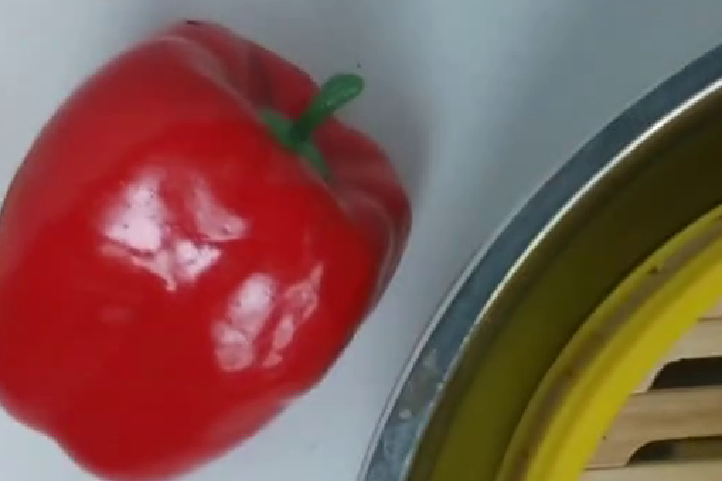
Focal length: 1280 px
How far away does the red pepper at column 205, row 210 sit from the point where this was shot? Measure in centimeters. ~22.5 cm
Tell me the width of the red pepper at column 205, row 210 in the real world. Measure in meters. ~0.068 m
